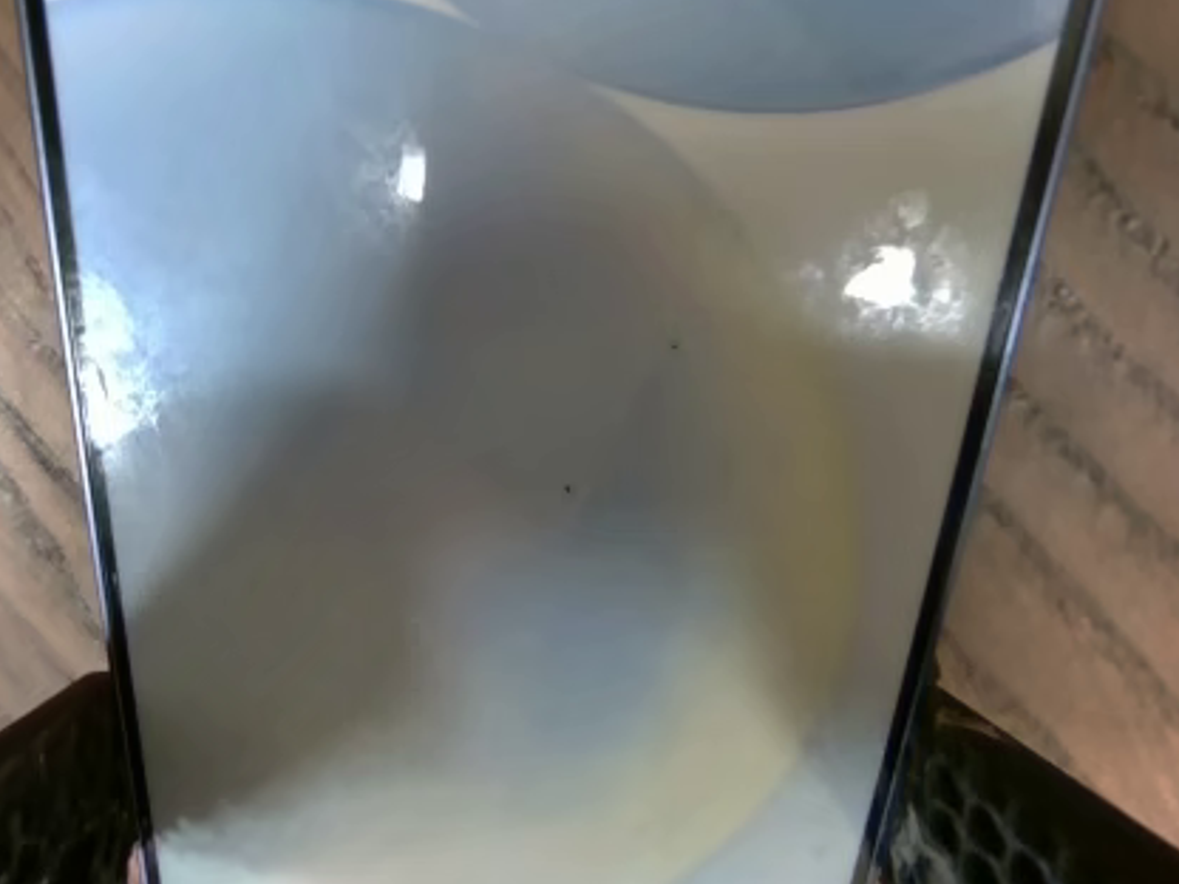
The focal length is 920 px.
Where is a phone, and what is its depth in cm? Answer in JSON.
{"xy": [545, 177], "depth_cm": 6.6}
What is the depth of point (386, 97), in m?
0.065
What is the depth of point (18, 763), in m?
0.073
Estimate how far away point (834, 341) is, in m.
0.070
